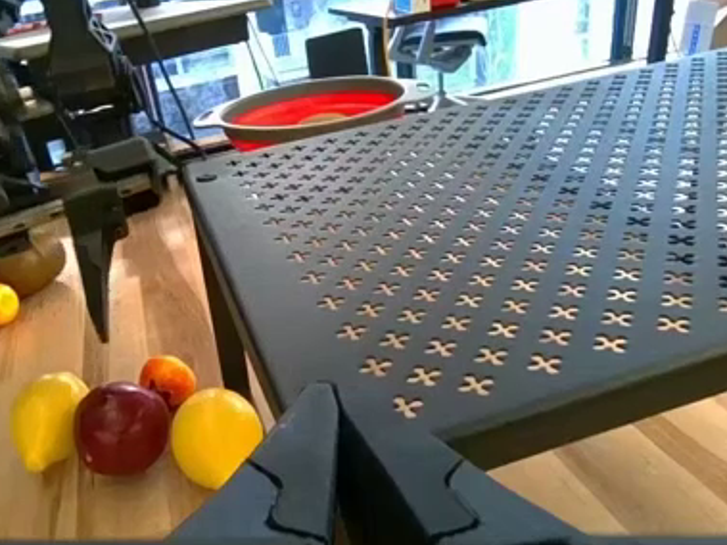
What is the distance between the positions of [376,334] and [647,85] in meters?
0.249

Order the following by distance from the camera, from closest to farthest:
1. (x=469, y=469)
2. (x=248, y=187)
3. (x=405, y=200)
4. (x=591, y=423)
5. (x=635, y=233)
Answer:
(x=469, y=469), (x=591, y=423), (x=635, y=233), (x=405, y=200), (x=248, y=187)

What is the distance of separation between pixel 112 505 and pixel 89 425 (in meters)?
0.042

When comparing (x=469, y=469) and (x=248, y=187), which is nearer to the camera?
(x=469, y=469)

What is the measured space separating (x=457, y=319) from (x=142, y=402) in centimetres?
19.7

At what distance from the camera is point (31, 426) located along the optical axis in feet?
0.971

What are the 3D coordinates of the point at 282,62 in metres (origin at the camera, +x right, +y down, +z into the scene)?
(-0.461, -1.175, 3.505)

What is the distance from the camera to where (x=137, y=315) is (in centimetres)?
46.3

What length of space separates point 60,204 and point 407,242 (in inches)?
8.76

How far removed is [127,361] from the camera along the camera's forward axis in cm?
40.9

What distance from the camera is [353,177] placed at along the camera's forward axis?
255mm

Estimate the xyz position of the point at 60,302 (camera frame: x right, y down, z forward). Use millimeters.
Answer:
(-255, 25, 496)

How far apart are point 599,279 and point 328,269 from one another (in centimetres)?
7.4

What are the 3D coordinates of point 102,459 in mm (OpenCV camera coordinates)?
(-126, 90, 283)

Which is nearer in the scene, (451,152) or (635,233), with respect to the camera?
(635,233)

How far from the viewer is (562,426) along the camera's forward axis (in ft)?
0.433

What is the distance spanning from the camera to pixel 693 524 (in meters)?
0.270

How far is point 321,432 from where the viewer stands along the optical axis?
8.3cm

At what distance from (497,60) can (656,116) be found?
3742 mm

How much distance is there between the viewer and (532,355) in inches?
5.66

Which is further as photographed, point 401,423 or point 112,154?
point 112,154

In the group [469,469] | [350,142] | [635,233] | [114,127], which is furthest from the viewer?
[114,127]

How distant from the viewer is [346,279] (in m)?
0.182
